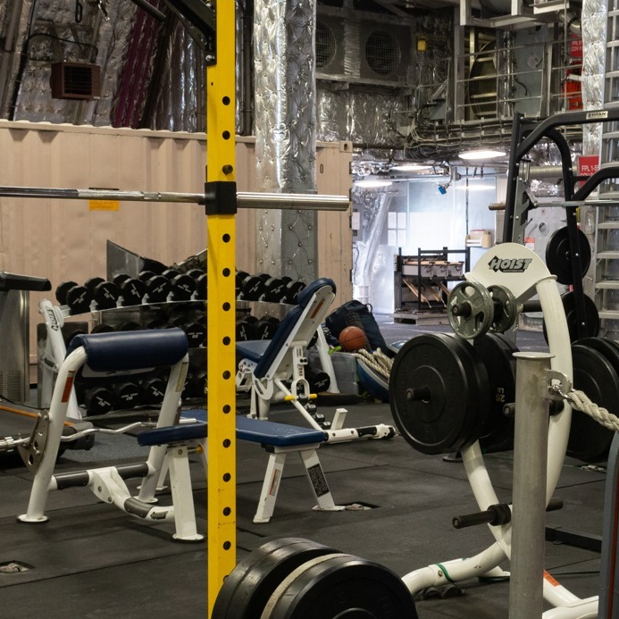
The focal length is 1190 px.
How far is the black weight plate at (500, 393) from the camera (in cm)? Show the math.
Edges: (492, 333), (501, 451)
True size ≈ 37.1 cm
Size in the image = √((501 - 492)² + (451 - 333)²) = 118 px
Distance = focal length × true size / size in the image = 1190 × 37.1 / 118 = 374.1 cm
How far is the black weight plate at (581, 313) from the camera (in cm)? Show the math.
Edges: (576, 291), (586, 338)
True size ≈ 24.3 cm
Size in the image = √((586 - 576)² + (338 - 291)²) = 48 px
Distance = focal length × true size / size in the image = 1190 × 24.3 / 48 = 602.4 cm
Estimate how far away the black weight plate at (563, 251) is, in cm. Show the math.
Edges: (568, 225), (568, 284)
True size ≈ 31.2 cm
Size in the image = 284 - 225 = 59 px
Distance = focal length × true size / size in the image = 1190 × 31.2 / 59 = 629.3 cm
